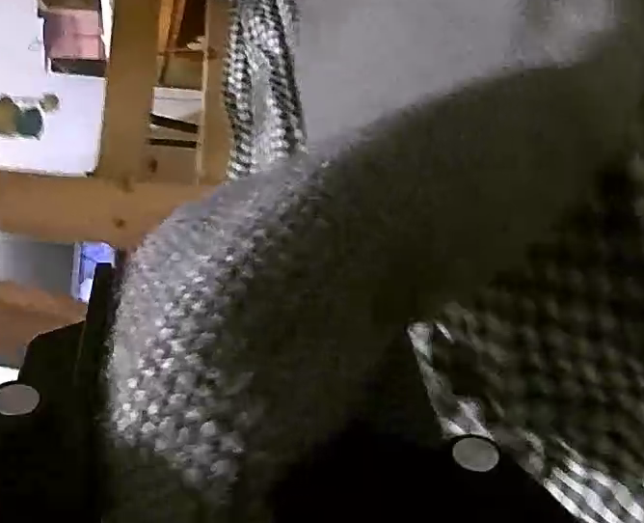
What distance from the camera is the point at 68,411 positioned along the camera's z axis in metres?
0.08

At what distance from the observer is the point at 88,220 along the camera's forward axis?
0.76 meters

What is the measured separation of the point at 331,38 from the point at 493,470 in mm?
319

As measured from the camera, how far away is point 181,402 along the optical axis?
71 mm

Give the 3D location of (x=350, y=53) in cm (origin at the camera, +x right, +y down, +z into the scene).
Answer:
(2.0, -11.8, 33.0)

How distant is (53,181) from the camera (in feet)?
2.44

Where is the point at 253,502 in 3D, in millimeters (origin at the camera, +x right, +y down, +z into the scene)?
(-7, 30, 70)

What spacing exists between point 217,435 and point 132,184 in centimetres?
77.4

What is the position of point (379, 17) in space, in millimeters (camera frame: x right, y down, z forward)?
(36, -129, 304)

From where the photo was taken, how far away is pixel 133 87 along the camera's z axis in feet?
2.65

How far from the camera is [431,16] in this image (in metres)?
0.27

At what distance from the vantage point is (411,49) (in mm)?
282

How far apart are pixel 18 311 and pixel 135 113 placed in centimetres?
42.7

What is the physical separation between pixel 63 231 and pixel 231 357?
764 mm

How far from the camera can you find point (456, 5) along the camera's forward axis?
253mm

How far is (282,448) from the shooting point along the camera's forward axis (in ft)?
0.24
